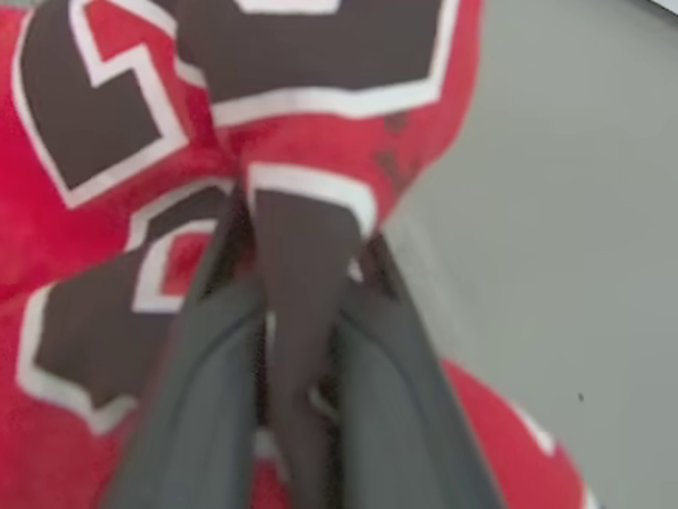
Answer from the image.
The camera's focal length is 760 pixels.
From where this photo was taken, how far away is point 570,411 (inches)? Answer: approx. 26.1 in
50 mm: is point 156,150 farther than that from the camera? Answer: yes
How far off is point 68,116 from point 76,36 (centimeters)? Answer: approx. 1.1 cm
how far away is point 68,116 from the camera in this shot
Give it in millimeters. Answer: approx. 103 mm
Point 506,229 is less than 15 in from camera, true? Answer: no
